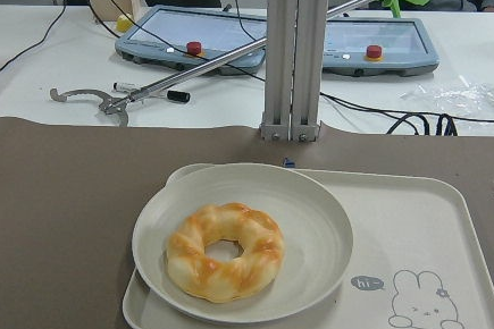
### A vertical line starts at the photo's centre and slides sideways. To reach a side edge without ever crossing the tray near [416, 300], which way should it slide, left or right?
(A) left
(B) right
A

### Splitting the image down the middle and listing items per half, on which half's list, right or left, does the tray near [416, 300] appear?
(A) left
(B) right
B

